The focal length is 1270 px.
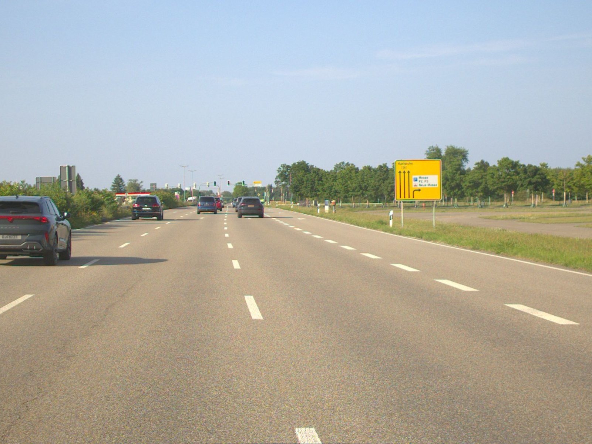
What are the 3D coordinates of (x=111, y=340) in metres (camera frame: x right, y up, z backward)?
(-2.01, -1.28, -13.79)

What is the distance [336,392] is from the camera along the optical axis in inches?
403

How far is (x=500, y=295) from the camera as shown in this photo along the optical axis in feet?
68.1

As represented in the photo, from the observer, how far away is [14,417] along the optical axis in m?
8.85

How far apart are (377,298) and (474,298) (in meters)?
1.52

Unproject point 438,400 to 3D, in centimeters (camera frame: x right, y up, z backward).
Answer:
(108, -135, -968)

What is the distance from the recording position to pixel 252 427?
27.9 feet

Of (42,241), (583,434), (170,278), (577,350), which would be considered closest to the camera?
(583,434)

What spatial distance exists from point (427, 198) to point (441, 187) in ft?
3.24

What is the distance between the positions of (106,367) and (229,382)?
1.33 m

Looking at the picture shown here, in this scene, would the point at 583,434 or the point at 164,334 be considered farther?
the point at 164,334

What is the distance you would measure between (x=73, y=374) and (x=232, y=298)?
8499 mm

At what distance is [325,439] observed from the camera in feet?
26.7

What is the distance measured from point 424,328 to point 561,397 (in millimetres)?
5365

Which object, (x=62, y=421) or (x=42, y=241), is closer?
(x=62, y=421)

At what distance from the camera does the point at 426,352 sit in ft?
42.7

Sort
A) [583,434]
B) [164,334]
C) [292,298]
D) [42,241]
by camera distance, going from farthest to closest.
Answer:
[42,241] > [292,298] > [164,334] > [583,434]

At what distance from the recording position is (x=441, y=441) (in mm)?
8159

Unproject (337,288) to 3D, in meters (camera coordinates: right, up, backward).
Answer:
(0.72, -1.14, -22.02)

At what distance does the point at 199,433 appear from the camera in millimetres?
8262

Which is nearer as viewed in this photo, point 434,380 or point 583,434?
point 583,434

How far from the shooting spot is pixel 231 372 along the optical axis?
11.3 m

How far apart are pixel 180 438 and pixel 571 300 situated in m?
12.7
